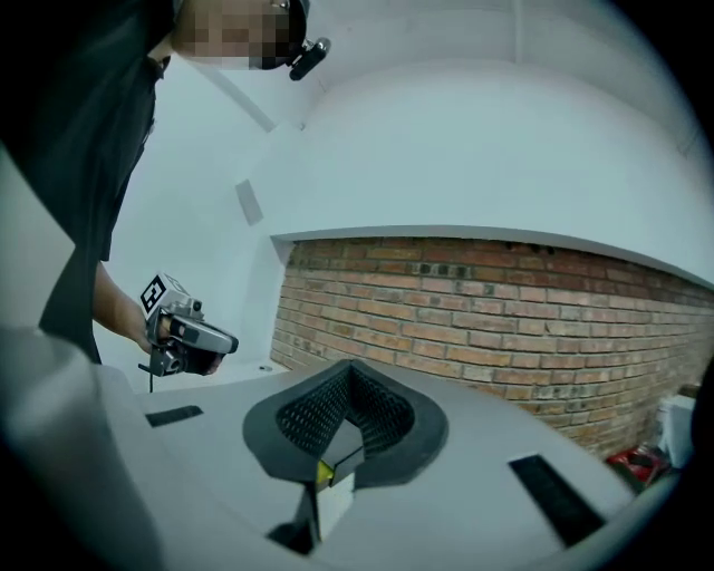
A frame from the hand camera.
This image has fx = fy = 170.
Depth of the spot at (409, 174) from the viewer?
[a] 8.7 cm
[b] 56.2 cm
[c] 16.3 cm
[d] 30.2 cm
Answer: b
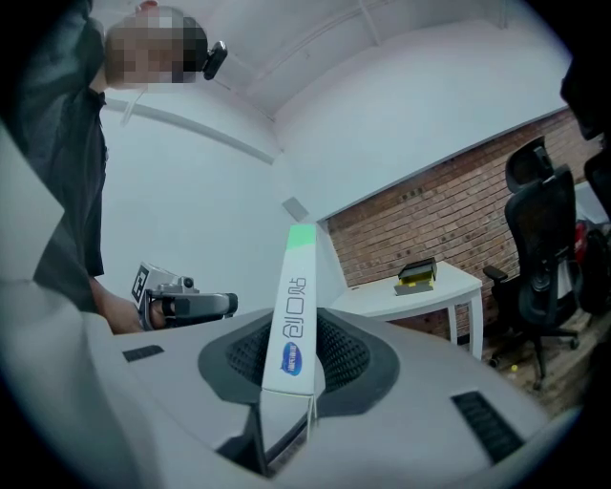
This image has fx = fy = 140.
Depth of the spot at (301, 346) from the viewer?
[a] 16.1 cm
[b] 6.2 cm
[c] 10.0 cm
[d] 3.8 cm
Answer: b
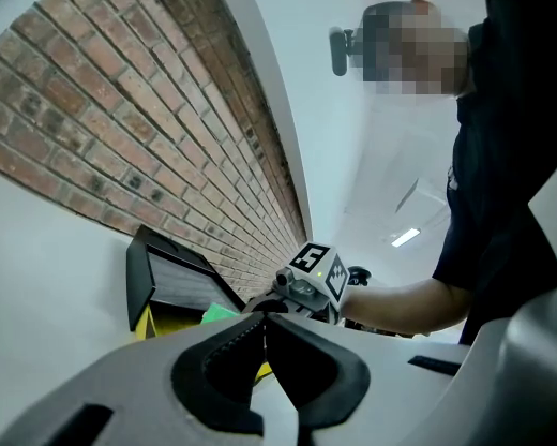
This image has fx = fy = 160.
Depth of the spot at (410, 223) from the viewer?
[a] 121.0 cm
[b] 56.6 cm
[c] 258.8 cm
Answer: c
